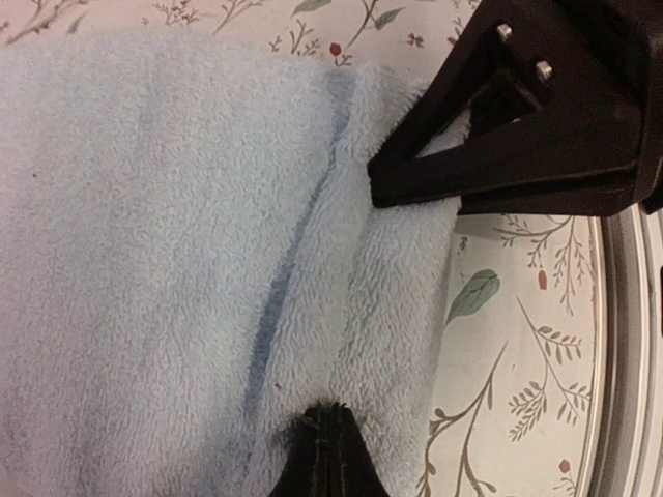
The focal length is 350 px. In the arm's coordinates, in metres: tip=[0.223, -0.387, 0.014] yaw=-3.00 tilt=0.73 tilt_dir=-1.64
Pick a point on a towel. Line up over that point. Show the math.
Towel: pixel (205, 279)
Spot straight below the gripper: (329, 421)
Error right in the picture ≈ -0.036 m
Error up in the picture ≈ 0.040 m
Picture right, in the arm's axes = (cos(yaw), sin(yaw)) = (cos(-3.00), sin(-3.00)) = (-0.990, -0.141)
Picture up, in the arm's axes = (-sin(yaw), cos(yaw)) = (0.141, -0.990)
Move = error right * picture right + error up * picture up = -0.036 * (-0.990, -0.141) + 0.040 * (0.141, -0.990) = (0.041, -0.035) m
Target = tip + move = (0.223, -0.387) + (0.041, -0.035) = (0.264, -0.422) m
Distance to move = sqrt(0.041^2 + (-0.035)^2) = 0.054 m
Lined up before the move (within 0.02 m)? 0.054 >= 0.02, so no
